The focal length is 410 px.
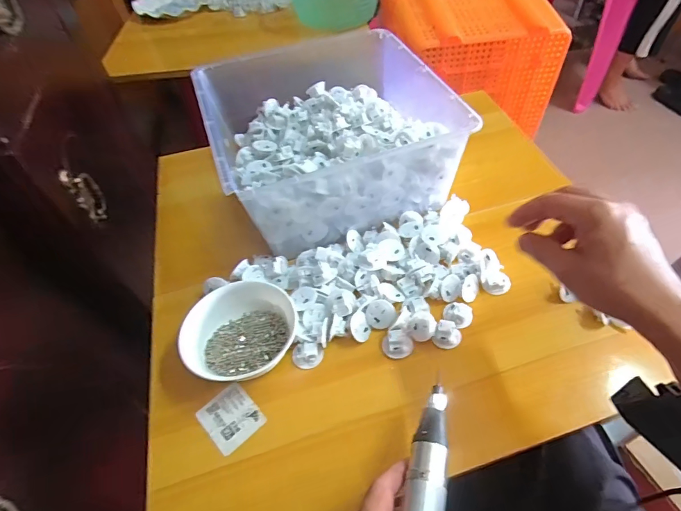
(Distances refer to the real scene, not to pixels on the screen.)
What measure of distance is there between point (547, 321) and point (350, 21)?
2.787ft

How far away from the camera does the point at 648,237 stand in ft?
0.925

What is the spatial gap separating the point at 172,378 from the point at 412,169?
36.7 cm

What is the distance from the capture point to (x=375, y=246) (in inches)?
19.97

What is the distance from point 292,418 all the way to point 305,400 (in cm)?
2.3

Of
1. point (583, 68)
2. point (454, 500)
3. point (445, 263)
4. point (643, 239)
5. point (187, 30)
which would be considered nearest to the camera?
point (643, 239)

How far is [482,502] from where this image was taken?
1.284ft

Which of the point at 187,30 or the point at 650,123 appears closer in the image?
the point at 187,30

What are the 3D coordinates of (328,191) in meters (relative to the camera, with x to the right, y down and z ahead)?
(-0.012, -0.074, 0.477)

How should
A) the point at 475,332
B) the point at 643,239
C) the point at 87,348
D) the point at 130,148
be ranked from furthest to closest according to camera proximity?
the point at 130,148, the point at 87,348, the point at 475,332, the point at 643,239

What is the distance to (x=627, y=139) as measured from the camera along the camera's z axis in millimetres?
1389

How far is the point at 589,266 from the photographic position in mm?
287

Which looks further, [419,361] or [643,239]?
[419,361]

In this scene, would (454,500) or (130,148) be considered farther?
(130,148)

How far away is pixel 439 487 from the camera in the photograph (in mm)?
313

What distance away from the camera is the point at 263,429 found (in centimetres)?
44.9

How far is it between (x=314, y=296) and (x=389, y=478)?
0.214 m

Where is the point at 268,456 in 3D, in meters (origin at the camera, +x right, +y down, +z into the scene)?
(-0.073, 0.212, 0.441)

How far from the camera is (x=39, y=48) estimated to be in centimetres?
54.5

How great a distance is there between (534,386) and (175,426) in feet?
1.241

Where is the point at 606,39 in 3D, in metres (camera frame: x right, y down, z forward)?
(0.860, -0.696, 1.248)

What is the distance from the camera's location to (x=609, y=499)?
365 millimetres

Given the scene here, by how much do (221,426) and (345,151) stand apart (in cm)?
33.6
